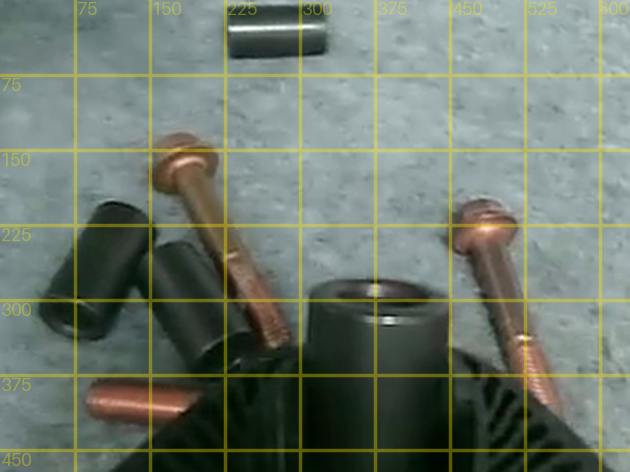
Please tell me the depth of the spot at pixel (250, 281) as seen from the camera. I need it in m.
0.234 m.
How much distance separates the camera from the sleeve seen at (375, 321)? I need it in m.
0.116 m.
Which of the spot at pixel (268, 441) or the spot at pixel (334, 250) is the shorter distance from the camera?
The spot at pixel (268, 441).
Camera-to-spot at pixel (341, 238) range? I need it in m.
0.256 m.
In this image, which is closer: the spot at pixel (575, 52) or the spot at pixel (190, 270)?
The spot at pixel (190, 270).
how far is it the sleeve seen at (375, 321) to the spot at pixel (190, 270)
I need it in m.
0.119 m.
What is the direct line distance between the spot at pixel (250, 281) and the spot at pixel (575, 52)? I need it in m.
0.171 m.
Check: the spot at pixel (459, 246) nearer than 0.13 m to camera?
No.
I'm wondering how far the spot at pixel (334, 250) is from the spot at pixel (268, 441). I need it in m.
0.143 m.
